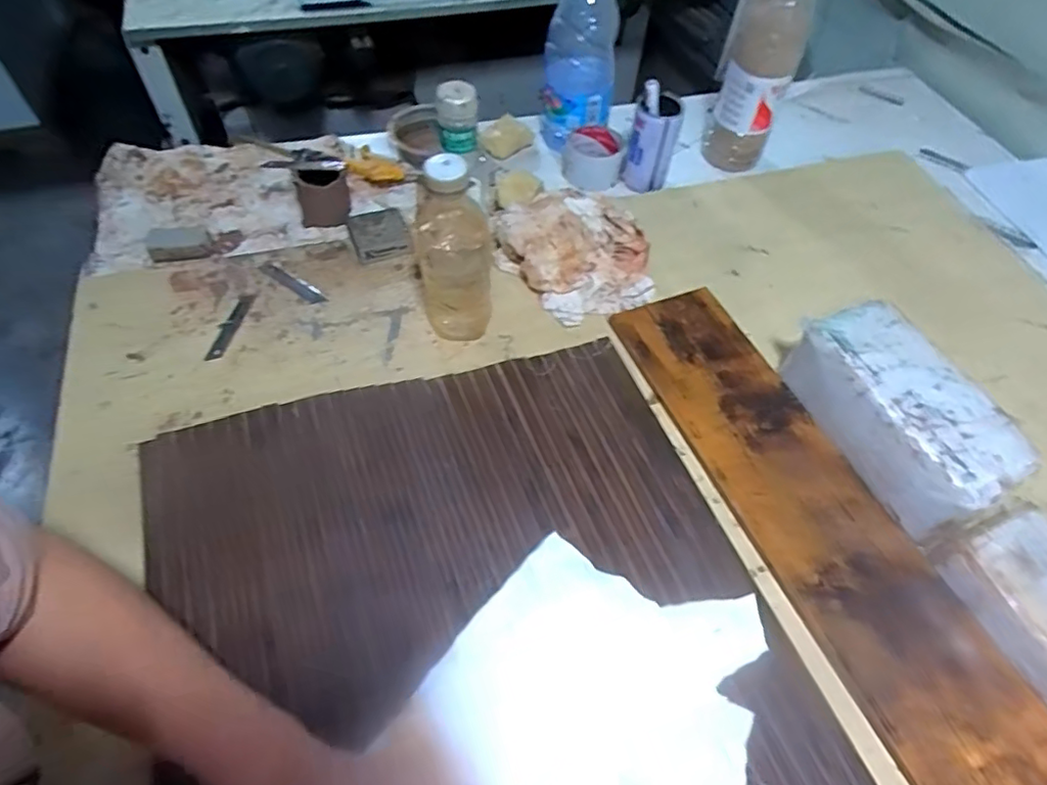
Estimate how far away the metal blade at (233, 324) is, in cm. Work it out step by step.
Opposite edges: (248, 294), (209, 361)
Real size ≈ 8.7 cm
Apparent size = sqrt((248 - 209)^2 + (361 - 294)^2) = 78 px
Focal length ≈ 600 px
Distance = focal length * real size / apparent size = 600 * 8.7 / 78 = 66.9 cm
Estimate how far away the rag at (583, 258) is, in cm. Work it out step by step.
Opposite edges: (495, 258), (648, 256)
Real size ≈ 18.3 cm
Apparent size = sqrt((648 - 495)^2 + (258 - 256)^2) = 153 px
Distance = focal length * real size / apparent size = 600 * 18.3 / 153 = 71.8 cm
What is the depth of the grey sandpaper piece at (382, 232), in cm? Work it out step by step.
Opposite edges: (350, 241), (408, 227)
Real size ≈ 7.4 cm
Apparent size = sqrt((408 - 350)^2 + (241 - 227)^2) = 60 px
Distance = focal length * real size / apparent size = 600 * 7.4 / 60 = 74.0 cm
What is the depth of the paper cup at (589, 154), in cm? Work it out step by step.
Opposite edges: (593, 125), (594, 192)
Real size ≈ 9.9 cm
Apparent size = sqrt((594 - 593)^2 + (192 - 125)^2) = 67 px
Distance = focal length * real size / apparent size = 600 * 9.9 / 67 = 88.7 cm
